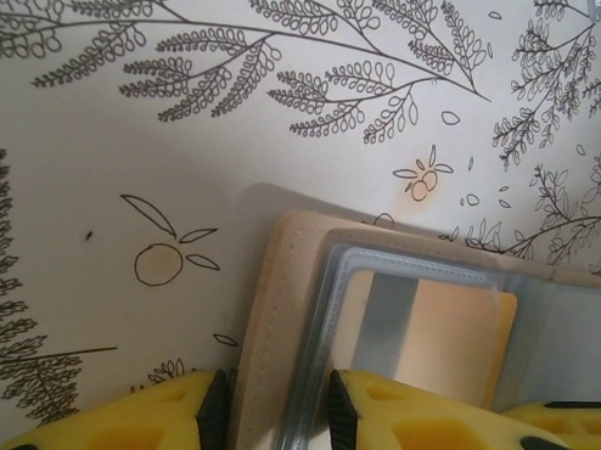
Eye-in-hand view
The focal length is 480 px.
1. What three-part shift, in the hand's frame, reaches the card holder at column 436, row 332?
right 3.7 cm, up 0.0 cm and forward 1.7 cm
